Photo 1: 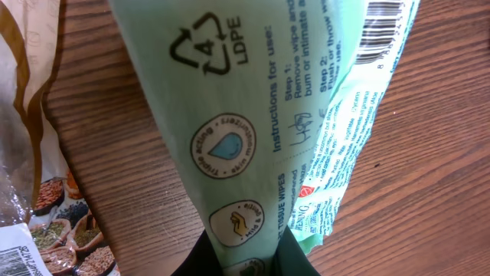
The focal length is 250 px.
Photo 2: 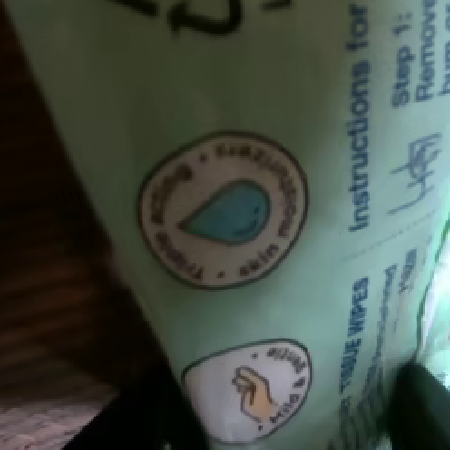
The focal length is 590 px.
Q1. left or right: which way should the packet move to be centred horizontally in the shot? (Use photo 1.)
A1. Right

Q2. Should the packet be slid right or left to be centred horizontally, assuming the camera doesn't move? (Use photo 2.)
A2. Left

